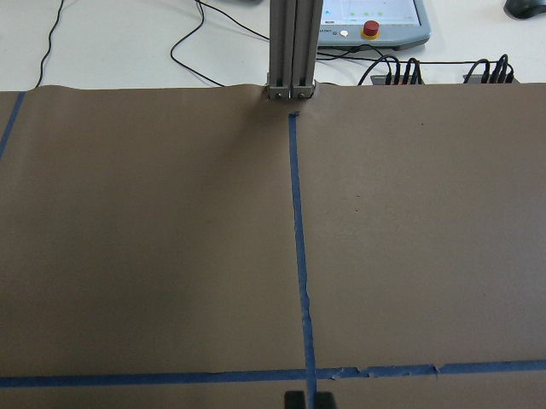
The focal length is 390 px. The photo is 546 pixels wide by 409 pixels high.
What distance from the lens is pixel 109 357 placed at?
405mm

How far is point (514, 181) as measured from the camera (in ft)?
1.693

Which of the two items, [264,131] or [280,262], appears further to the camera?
[264,131]

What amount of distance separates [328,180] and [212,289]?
203 millimetres

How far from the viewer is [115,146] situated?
0.540m

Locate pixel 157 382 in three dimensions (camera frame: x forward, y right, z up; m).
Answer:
(0.395, -0.117, -0.179)

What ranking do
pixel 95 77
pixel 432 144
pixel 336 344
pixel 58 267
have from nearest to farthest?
pixel 336 344 < pixel 58 267 < pixel 432 144 < pixel 95 77

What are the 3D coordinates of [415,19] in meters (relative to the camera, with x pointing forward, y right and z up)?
(0.789, 0.282, 0.369)

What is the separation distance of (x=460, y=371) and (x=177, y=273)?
1.041 feet

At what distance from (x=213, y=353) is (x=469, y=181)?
0.384 metres

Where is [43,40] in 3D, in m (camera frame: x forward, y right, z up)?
(0.803, -0.472, 0.333)

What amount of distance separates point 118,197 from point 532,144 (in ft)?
1.852

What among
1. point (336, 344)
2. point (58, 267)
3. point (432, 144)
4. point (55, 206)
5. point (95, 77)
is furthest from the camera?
point (95, 77)

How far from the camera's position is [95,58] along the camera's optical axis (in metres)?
0.780

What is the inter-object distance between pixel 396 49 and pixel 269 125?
384 mm

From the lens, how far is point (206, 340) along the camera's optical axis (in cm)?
41.4

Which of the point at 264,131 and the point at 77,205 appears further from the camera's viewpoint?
the point at 264,131

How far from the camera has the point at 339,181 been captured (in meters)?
0.514

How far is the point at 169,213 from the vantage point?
489mm

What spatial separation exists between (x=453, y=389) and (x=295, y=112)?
0.395 m

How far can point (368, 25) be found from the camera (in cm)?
75.3

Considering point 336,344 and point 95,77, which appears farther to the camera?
point 95,77

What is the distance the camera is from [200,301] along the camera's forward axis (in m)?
0.435
